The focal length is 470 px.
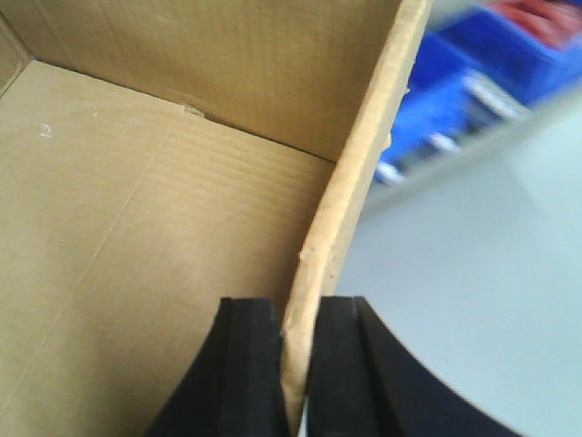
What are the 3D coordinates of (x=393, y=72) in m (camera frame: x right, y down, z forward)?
(0.029, -0.041, 0.130)

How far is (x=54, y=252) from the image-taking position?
31.3 centimetres

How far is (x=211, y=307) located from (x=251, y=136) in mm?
133

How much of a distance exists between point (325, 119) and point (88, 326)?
19.3 centimetres

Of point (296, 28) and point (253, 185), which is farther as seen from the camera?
point (253, 185)

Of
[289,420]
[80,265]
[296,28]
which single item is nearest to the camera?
[289,420]

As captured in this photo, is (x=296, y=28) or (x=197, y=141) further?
(x=197, y=141)

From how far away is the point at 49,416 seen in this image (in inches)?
10.69

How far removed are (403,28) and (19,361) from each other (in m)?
0.284

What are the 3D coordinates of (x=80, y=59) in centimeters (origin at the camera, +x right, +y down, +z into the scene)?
(-15.7, -11.9, 34.8)

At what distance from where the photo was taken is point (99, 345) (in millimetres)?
282

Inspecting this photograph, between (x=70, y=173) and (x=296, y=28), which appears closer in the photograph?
(x=296, y=28)

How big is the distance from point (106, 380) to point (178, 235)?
3.88 inches

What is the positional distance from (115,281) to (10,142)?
0.147m

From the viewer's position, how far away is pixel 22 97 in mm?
365

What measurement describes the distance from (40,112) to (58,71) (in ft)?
0.121

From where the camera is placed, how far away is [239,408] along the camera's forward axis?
74 mm

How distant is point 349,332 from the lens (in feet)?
0.313

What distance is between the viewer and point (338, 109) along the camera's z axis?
11.08 inches

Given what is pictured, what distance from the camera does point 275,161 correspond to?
339 millimetres

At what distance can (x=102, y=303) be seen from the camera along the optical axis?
0.293 meters

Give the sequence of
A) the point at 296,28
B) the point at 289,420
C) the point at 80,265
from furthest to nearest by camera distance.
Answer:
the point at 80,265
the point at 296,28
the point at 289,420

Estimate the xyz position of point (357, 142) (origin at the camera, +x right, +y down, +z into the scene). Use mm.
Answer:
(17, -20, 122)
